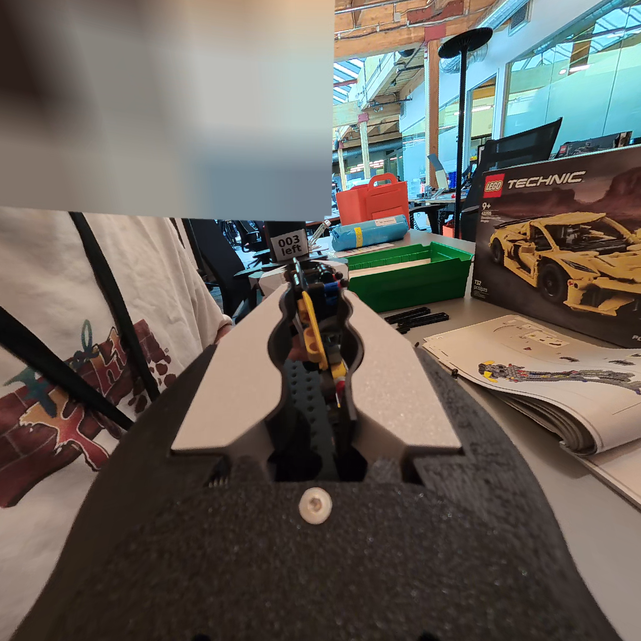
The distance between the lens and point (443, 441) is 0.06 metres.
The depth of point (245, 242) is 4.04 metres.
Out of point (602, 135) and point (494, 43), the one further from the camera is point (494, 43).
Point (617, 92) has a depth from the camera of 3.31 metres.
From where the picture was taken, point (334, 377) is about 0.14 metres away.
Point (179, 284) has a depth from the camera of 0.35 metres.
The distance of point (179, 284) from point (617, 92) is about 5.57 metres.
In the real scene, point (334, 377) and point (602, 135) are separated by 5.52 metres, point to point.
